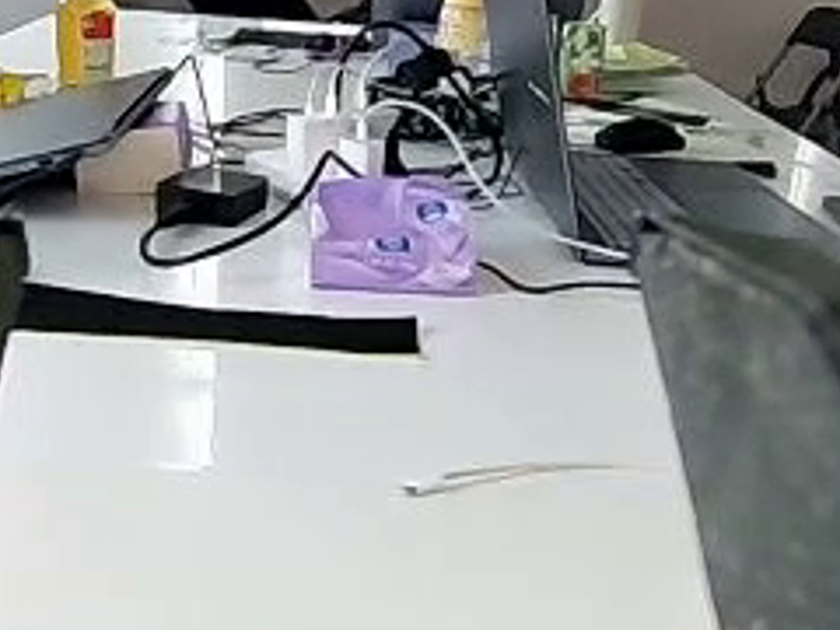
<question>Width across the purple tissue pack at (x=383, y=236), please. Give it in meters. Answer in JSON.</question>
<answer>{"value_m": 0.081}</answer>
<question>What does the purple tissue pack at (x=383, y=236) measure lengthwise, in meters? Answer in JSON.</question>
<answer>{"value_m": 0.113}</answer>
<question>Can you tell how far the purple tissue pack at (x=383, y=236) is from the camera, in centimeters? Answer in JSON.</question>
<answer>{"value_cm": 74.8}</answer>
